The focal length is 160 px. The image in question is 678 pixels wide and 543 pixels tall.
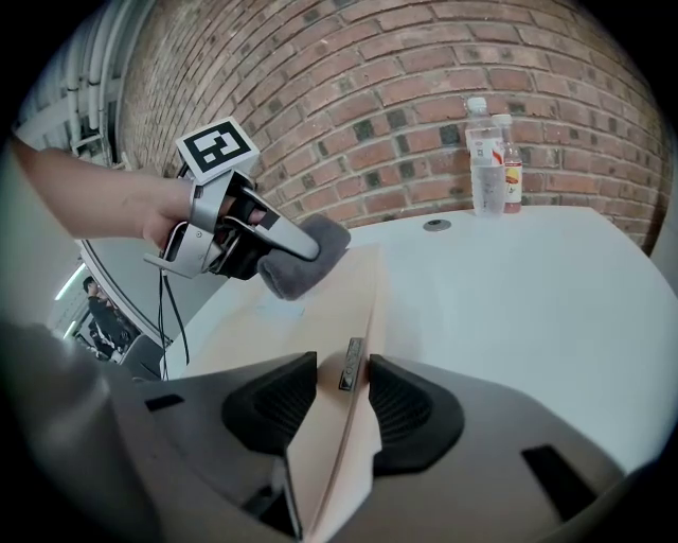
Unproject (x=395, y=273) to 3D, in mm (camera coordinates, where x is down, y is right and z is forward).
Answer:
(-4, 87, 249)

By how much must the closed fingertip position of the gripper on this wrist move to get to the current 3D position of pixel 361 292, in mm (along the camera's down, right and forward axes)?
(-39, 24, 29)

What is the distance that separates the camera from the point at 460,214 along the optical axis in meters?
0.299

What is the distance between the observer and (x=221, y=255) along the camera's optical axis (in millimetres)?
169

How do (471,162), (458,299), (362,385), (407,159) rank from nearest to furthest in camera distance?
(362,385), (458,299), (471,162), (407,159)

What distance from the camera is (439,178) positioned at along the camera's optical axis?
0.304 metres

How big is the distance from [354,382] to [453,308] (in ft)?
0.478

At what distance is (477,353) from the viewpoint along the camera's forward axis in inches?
4.58

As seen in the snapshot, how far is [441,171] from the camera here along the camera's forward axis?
292 mm

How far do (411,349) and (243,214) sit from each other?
0.219 m

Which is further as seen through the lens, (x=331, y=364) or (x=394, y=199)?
(x=394, y=199)

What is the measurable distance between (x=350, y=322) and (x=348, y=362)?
0.030 m

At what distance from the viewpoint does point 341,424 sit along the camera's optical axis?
77 mm

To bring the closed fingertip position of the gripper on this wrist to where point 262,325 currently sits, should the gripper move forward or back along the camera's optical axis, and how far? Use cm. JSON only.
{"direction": "forward", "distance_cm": 3.7}

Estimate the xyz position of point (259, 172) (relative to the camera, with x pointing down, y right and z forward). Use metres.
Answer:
(-0.340, -0.271, 0.436)

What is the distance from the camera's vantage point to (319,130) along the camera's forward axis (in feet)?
1.026

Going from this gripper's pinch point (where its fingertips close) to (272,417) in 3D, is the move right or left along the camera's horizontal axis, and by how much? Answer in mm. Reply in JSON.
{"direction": "left", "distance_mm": 24}

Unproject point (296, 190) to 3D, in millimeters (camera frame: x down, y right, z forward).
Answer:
(-263, -140, 447)

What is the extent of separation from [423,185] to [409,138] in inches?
4.42

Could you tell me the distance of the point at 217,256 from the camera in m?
0.139

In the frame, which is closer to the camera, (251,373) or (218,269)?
(251,373)

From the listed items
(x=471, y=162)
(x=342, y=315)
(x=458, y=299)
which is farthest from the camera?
(x=471, y=162)

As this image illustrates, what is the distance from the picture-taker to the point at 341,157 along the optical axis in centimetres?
34.6

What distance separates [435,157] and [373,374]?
421 mm

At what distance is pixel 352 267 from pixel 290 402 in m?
0.121

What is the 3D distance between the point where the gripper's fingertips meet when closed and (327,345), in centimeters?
0.9
